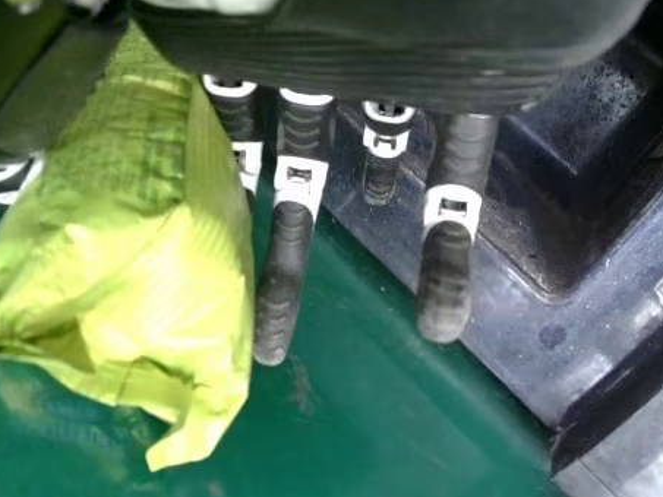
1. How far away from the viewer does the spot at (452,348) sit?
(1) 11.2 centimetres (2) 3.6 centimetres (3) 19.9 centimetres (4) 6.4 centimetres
(3) 19.9 centimetres
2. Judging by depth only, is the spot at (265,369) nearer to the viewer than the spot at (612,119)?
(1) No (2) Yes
(2) Yes
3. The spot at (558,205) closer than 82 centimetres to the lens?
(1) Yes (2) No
(1) Yes
